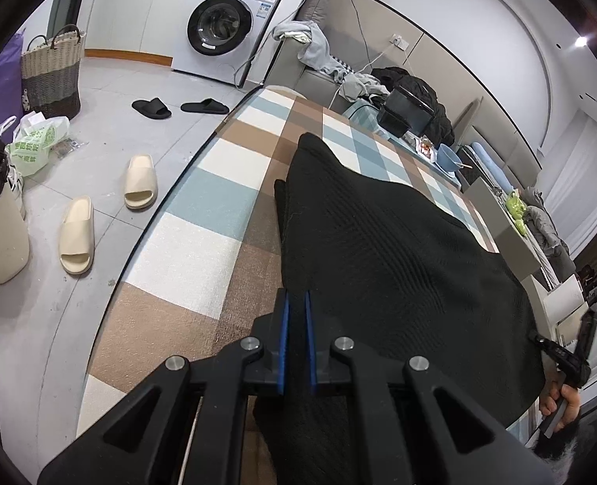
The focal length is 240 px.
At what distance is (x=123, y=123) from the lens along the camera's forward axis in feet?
2.734

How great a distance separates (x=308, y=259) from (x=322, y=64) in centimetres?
159.8

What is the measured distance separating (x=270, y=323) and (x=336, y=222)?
0.128m

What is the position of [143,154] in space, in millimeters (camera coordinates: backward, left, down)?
(-734, 591, -330)

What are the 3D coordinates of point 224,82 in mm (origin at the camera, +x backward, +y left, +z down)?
(-1511, 570, -1241)

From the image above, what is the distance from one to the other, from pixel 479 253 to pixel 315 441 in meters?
0.406

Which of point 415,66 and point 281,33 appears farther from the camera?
point 415,66

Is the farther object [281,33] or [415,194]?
[281,33]

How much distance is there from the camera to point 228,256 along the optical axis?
6.81 inches

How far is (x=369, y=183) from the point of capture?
0.304 metres

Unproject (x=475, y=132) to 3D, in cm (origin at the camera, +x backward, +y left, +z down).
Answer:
(-213.5, -218.4, -132.2)

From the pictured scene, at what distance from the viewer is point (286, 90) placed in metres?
1.291

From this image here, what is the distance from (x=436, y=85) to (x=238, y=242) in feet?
9.571

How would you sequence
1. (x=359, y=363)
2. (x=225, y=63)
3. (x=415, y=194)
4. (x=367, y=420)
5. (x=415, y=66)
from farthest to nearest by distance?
(x=415, y=66), (x=225, y=63), (x=415, y=194), (x=359, y=363), (x=367, y=420)

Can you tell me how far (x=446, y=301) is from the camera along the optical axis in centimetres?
22.1

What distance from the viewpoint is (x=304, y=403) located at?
0.377 feet

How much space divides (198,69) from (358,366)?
2041mm

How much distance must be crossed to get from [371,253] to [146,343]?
183mm

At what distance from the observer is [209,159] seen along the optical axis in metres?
0.225

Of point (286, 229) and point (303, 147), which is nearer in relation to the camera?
point (286, 229)

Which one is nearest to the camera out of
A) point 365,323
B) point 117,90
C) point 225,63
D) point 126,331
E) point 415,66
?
point 126,331

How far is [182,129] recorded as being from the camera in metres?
0.970

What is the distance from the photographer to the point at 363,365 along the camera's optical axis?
0.223 ft
